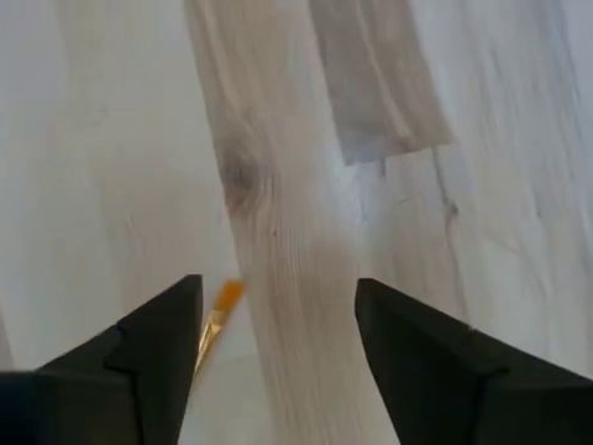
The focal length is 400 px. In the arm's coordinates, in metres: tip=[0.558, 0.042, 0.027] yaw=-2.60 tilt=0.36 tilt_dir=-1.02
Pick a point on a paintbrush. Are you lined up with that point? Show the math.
Paintbrush: at (226, 297)
Spot straight below the gripper: (274, 277)
Error right in the picture ~ -0.017 m
Error up in the picture ~ -0.007 m
Picture right, in the arm's axes = (cos(yaw), sin(yaw)) = (cos(-2.60), sin(-2.60)) = (-0.857, -0.516)
Picture up, in the arm's axes = (-sin(yaw), cos(yaw)) = (0.516, -0.857)
Move = error right * picture right + error up * picture up = -0.017 * (-0.857, -0.516) + (-0.007) * (0.516, -0.857) = (0.011, 0.015) m
New position = tip + move = (0.558, 0.042) + (0.011, 0.015) = (0.569, 0.057) m
Length of the move = sqrt(0.011**2 + 0.015**2) = 0.019 m
Lined up (within 0.02 m)? 0.019 < 0.02, so yes
